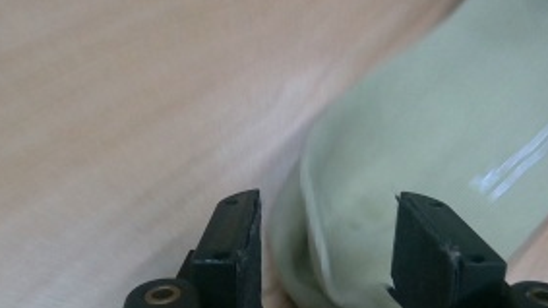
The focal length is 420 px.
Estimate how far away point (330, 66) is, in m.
0.17
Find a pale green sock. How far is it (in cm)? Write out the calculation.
Position in the image: (477, 124)
Opposite edges: (391, 61), (529, 231)
Apparent size = √((529 - 391)² + (231 - 61)²) = 219 px
Physical size ≈ 8.1 cm
Depth = focal length · physical size / apparent size = 420 · 8.1 / 219 = 15.5 cm
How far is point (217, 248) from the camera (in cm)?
7.7
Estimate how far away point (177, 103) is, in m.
0.15
